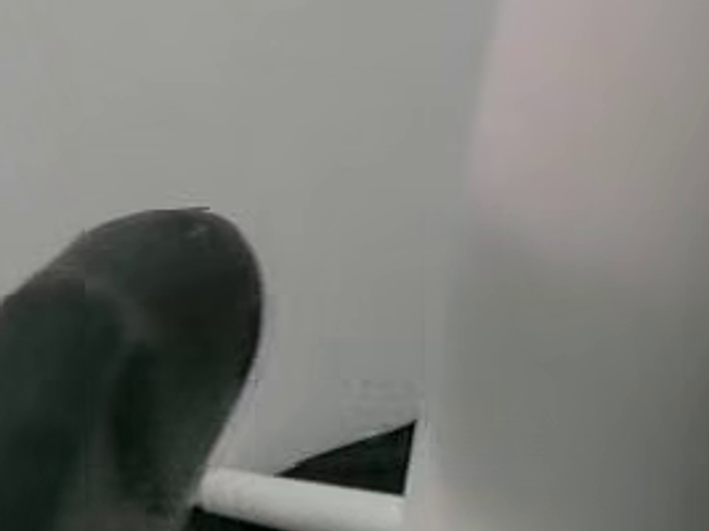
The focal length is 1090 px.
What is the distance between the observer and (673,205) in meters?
0.075

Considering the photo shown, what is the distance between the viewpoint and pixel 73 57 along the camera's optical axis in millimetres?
485

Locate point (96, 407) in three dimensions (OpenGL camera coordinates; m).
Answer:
(-0.015, -0.008, -0.066)

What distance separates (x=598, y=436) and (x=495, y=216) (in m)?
0.020

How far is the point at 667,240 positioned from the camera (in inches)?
3.00

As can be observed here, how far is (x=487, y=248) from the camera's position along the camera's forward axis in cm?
8.3

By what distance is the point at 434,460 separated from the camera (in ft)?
0.311

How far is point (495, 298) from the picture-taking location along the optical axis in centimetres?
8.3

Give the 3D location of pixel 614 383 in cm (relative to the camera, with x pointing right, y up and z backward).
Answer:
(2.0, -0.9, -8.3)

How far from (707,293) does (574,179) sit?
13mm

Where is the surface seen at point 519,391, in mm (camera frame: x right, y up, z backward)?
(13, -10, -86)

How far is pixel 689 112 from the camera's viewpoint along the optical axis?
72 mm

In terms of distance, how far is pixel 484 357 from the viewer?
86mm

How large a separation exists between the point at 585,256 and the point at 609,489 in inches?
0.85

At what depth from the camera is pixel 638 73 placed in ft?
0.237
